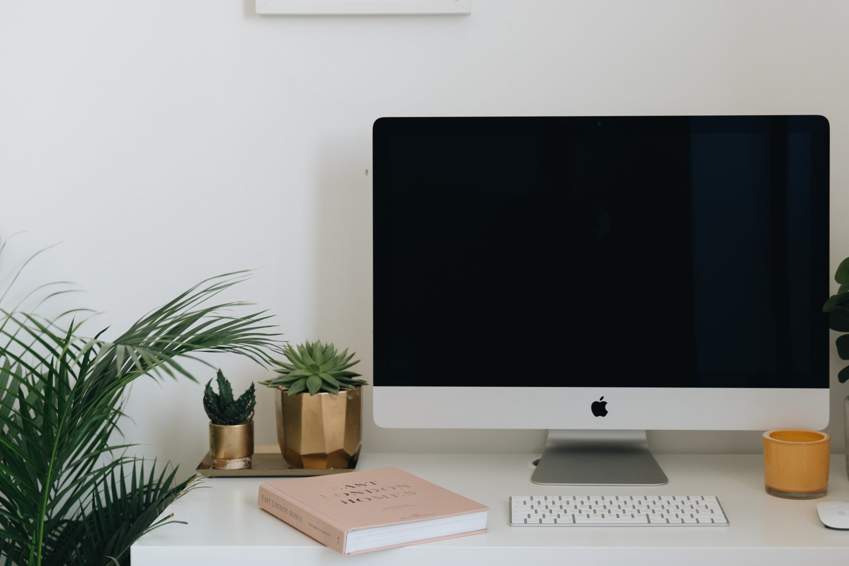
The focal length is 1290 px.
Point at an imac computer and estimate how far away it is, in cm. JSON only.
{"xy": [601, 280], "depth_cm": 185.6}
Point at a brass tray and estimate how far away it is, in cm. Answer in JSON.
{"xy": [264, 466], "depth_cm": 187.6}
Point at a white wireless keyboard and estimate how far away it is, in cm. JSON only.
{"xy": [615, 510], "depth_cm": 168.1}
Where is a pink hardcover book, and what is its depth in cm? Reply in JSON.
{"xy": [371, 509], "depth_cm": 164.5}
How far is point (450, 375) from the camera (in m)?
1.857
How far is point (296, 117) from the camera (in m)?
2.010
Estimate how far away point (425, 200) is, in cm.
186.1
